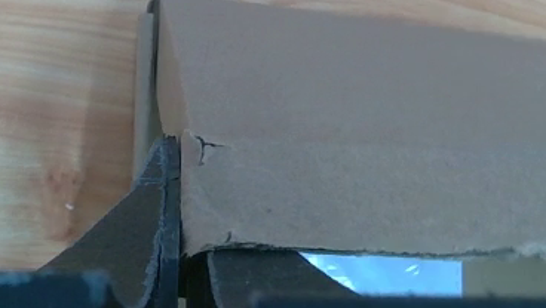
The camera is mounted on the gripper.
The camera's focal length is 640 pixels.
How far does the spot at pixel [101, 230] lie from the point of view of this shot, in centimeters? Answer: 9.2cm from the camera.
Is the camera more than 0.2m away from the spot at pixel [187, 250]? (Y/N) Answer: N
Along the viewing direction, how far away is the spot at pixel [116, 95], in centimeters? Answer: Roughly 23.8cm from the viewpoint.
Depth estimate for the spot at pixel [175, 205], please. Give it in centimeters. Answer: Around 10.5cm.
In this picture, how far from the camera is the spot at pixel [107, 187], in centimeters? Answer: Around 23.2cm.
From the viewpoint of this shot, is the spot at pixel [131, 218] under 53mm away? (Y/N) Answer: N
